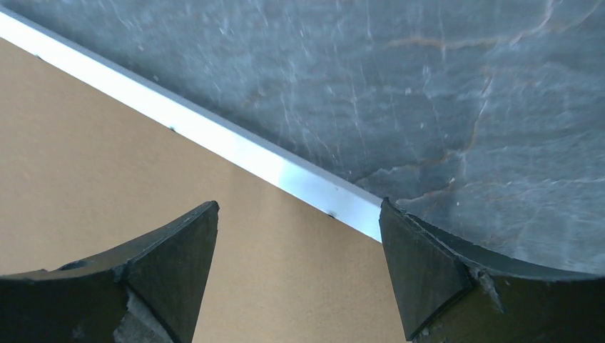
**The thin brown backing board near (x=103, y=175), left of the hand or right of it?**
Left.

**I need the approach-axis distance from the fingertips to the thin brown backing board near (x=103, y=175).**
0.065 metres.

